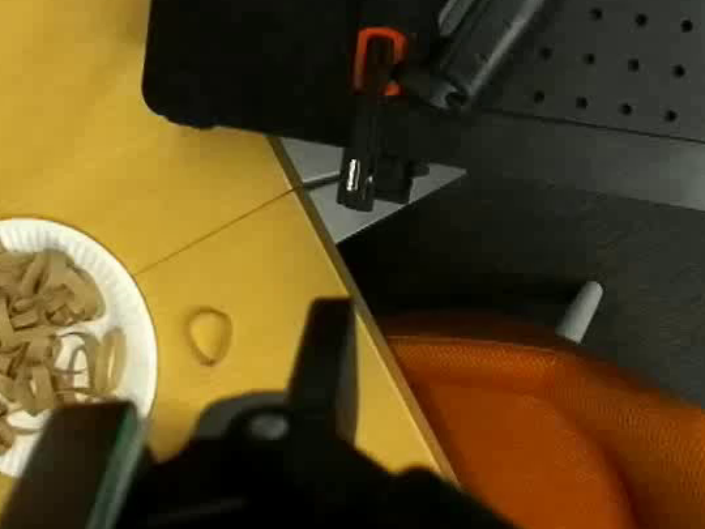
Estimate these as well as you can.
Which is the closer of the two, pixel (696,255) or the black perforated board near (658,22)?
The black perforated board near (658,22).
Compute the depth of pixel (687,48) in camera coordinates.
21.9 inches.
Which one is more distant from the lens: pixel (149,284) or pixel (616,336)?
Pixel (616,336).
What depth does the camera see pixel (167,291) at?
32.1 inches.
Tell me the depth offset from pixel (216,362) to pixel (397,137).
-7.0 inches.
